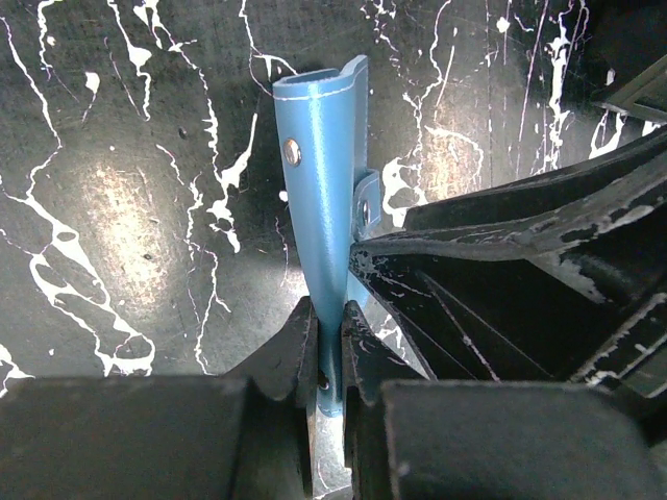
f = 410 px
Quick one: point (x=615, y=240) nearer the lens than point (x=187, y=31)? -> Yes
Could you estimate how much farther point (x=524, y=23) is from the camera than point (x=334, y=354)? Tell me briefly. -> The additional distance from the camera to point (x=524, y=23), beyond point (x=334, y=354), is 3.0 inches.
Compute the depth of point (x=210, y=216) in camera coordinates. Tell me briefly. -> The depth of point (x=210, y=216) is 7.4 inches.
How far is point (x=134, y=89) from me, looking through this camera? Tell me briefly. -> In camera coordinates, point (x=134, y=89) has a depth of 6.5 inches.
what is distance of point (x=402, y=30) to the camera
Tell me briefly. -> Along the camera's viewing axis, point (x=402, y=30) is 7.4 inches out.
